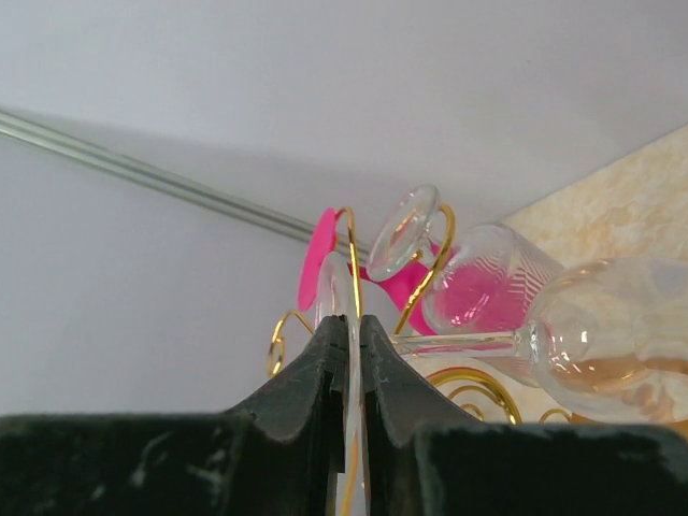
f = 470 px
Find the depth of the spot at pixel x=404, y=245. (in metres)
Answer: Looking through the camera, the spot at pixel x=404, y=245 is about 0.223 meters away.
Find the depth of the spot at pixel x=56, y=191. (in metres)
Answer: Looking through the camera, the spot at pixel x=56, y=191 is about 0.796 meters away.
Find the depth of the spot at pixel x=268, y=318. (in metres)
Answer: Looking through the camera, the spot at pixel x=268, y=318 is about 0.869 meters away.
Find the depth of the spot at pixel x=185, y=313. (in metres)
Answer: Looking through the camera, the spot at pixel x=185, y=313 is about 0.818 meters away.
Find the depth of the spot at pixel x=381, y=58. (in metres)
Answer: Looking through the camera, the spot at pixel x=381, y=58 is about 0.507 meters away.
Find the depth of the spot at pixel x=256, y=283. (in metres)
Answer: Looking through the camera, the spot at pixel x=256, y=283 is about 0.878 meters away.
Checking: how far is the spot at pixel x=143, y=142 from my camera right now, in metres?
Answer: In this image, the depth of the spot at pixel x=143, y=142 is roughly 0.777 meters.
